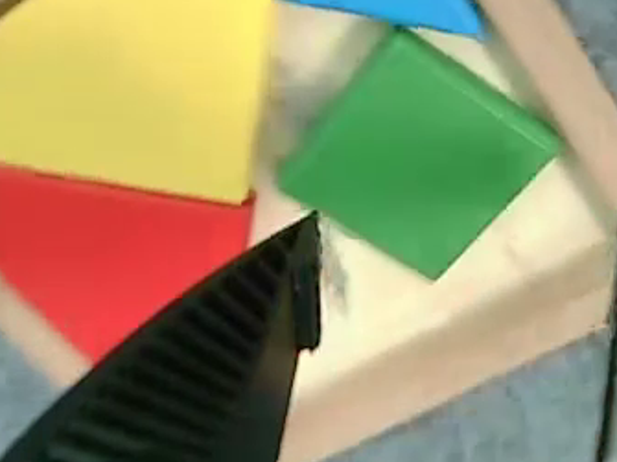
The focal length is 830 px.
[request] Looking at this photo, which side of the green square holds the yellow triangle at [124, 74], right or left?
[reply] Left
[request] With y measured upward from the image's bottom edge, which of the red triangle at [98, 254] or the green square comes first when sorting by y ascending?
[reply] The red triangle
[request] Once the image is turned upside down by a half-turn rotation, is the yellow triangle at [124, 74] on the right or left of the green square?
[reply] Right
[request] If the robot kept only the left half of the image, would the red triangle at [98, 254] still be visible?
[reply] Yes
